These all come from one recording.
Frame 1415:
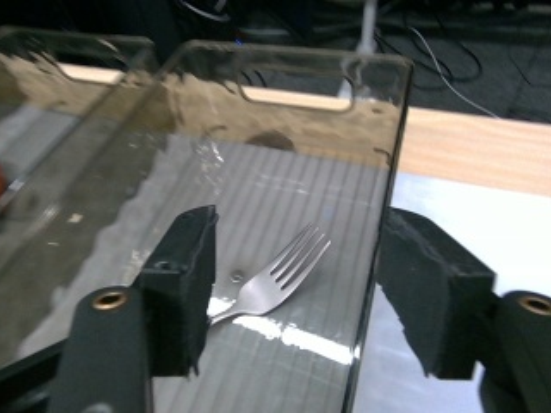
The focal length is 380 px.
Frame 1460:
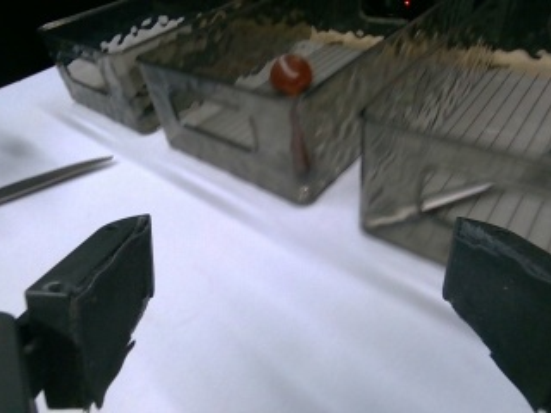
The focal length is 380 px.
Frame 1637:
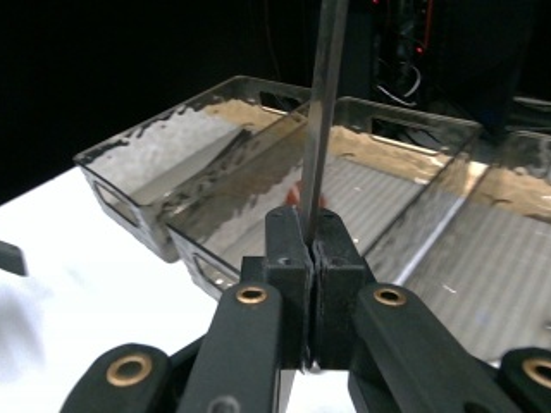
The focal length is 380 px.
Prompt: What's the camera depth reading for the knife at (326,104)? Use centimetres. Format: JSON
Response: {"value_cm": 8.2}

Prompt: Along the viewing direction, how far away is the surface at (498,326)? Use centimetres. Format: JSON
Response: {"value_cm": 27.6}

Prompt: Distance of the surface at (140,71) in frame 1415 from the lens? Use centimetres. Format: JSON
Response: {"value_cm": 25.5}

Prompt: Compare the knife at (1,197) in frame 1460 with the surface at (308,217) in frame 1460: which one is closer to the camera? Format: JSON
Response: {"value": "surface at (308,217) in frame 1460"}

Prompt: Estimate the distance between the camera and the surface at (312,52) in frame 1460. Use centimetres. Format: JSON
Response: {"value_cm": 42.7}

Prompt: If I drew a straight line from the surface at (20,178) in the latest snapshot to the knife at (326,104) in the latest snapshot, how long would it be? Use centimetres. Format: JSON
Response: {"value_cm": 86.7}

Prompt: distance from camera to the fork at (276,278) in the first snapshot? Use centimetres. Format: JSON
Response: {"value_cm": 21.7}

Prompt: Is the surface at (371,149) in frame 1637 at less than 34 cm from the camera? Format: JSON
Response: {"value": false}

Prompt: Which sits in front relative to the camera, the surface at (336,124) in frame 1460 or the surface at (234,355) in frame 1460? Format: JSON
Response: {"value": "surface at (234,355) in frame 1460"}

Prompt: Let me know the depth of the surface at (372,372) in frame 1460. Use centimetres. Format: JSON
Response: {"value_cm": 16.0}

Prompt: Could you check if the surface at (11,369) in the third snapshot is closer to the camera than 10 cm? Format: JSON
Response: {"value": false}

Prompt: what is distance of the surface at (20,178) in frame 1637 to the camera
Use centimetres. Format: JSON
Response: {"value_cm": 75.6}

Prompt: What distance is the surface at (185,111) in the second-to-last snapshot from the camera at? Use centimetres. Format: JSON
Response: {"value_cm": 27.8}

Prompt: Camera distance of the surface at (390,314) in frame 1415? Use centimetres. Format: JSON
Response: {"value_cm": 20.5}

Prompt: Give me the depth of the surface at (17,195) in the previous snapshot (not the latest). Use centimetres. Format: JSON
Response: {"value_cm": 29.0}

